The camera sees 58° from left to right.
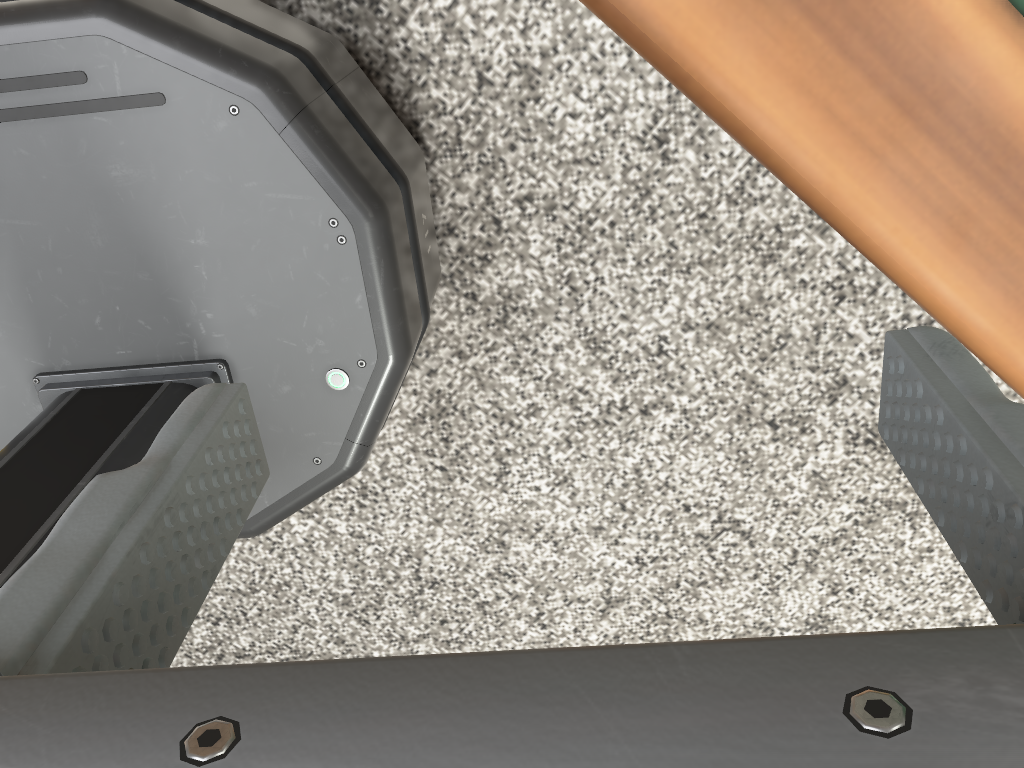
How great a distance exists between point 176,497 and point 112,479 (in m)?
0.01

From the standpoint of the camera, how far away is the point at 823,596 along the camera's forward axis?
4.041 ft

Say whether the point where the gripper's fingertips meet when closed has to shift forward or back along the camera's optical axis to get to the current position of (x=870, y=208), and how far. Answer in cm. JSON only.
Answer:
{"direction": "forward", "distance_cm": 8.3}

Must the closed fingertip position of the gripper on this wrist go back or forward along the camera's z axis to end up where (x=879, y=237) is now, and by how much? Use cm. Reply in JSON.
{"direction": "forward", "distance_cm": 8.8}

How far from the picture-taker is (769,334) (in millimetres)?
1063

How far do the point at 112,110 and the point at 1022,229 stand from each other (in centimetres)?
67.9

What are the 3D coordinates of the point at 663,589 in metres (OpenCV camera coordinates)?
(0.205, 0.278, 1.240)

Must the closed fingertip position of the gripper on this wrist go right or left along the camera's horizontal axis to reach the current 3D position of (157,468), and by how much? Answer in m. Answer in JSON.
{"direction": "left", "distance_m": 0.062}

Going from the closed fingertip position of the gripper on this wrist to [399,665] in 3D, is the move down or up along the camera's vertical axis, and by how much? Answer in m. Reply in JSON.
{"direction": "down", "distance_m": 0.020}

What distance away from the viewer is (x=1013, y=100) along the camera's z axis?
0.23m

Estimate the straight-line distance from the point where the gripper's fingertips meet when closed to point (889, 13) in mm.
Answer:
140

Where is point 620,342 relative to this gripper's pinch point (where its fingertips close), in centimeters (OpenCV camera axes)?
(11.9, -5.3, 91.3)

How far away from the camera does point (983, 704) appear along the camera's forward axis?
66mm

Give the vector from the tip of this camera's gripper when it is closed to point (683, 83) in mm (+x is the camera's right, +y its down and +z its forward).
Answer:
(36, -82, 75)

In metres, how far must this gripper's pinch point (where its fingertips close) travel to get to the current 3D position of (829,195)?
0.13

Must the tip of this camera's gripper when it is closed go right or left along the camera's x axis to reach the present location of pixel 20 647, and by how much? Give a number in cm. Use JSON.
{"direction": "left", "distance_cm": 6.4}

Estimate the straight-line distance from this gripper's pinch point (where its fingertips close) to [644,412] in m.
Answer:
0.97

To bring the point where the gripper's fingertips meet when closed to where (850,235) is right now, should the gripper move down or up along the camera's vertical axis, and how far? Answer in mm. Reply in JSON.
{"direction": "up", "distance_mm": 45}

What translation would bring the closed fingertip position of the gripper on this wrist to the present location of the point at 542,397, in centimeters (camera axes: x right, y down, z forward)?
(2.8, 1.3, 95.2)

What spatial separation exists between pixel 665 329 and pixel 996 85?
83.8 centimetres
